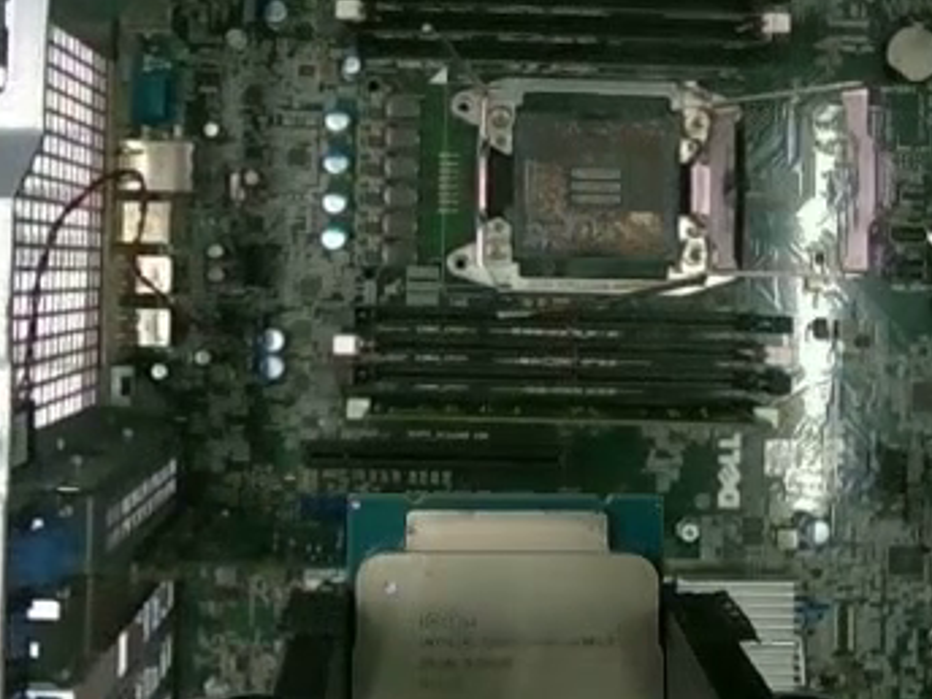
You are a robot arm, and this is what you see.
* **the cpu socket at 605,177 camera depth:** 38.3 centimeters
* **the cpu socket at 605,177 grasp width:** 9.0 centimeters
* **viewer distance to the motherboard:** 38.1 centimeters
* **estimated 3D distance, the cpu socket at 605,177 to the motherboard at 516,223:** 3.6 centimeters
